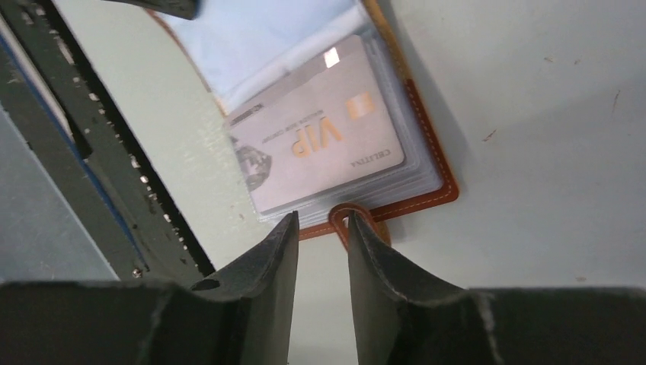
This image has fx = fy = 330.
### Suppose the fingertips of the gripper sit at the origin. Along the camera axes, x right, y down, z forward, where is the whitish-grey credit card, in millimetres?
(-3, -37, -2)

